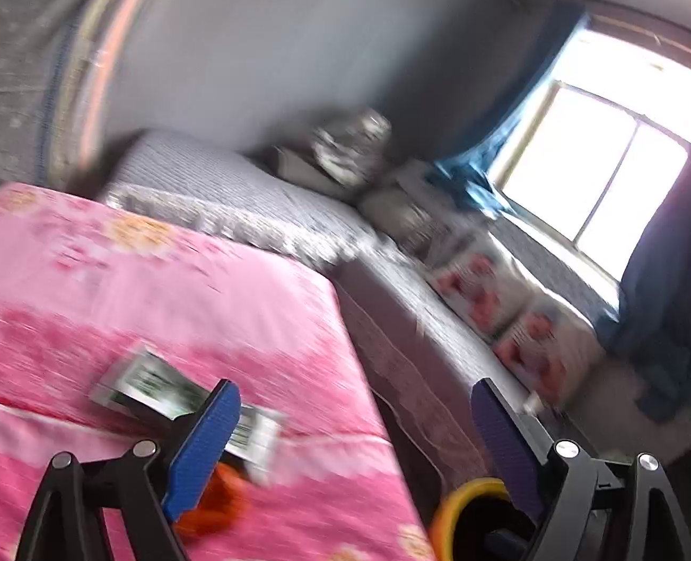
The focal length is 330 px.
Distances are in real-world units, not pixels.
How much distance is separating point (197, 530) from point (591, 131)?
2.502m

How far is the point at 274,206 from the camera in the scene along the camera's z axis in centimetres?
127.2

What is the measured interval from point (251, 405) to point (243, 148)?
187.2 cm

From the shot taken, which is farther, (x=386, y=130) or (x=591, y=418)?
(x=386, y=130)

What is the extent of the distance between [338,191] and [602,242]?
1.645 m

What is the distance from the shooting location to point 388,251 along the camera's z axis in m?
1.508

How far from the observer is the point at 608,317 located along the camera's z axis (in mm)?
959

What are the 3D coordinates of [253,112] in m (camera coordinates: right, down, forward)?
(-0.553, -0.999, 1.702)

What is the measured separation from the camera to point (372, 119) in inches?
68.73

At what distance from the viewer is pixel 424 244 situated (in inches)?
66.90

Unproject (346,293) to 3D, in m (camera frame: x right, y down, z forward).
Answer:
(0.004, 0.049, 1.266)

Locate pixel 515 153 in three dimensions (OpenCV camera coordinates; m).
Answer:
(1.195, -0.917, 1.964)

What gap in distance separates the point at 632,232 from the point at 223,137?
2.475 m

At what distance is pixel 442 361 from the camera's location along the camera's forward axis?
90.7cm

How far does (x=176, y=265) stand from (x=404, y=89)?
2151mm

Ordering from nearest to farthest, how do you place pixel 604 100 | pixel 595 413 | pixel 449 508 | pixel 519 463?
pixel 519 463 < pixel 449 508 < pixel 595 413 < pixel 604 100

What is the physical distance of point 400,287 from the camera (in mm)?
1194

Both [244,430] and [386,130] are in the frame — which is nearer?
[244,430]

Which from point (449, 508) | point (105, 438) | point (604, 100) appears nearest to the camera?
point (105, 438)

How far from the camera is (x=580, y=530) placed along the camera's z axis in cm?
3.9

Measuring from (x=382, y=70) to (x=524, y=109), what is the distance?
0.959 metres

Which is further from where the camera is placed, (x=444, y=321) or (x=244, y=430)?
(x=444, y=321)

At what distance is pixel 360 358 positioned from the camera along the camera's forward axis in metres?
1.131
